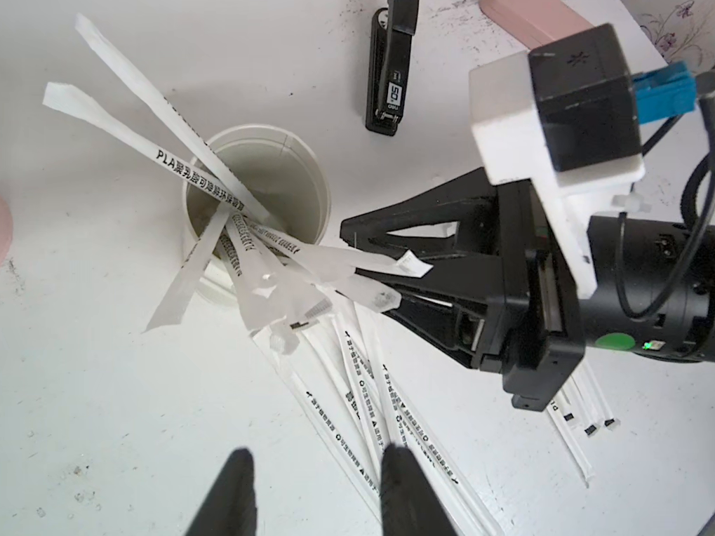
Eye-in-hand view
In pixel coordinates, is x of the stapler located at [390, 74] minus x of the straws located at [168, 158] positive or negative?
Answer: Positive
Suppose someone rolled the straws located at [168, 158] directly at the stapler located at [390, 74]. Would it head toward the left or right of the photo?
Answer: Right
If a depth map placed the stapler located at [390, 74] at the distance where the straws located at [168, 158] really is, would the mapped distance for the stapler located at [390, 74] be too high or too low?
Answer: Too low
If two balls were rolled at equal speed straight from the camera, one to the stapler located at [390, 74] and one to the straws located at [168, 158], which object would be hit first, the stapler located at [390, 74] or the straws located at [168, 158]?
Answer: The straws
